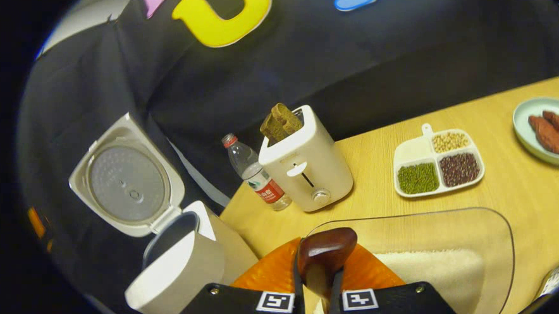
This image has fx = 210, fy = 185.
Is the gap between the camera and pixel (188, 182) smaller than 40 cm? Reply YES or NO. NO
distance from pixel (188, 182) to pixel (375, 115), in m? 0.702 m
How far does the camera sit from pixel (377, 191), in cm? 32.3 cm
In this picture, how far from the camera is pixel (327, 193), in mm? 350 mm
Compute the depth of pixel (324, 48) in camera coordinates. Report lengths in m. 0.396 m
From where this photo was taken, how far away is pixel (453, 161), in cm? 23.8 cm
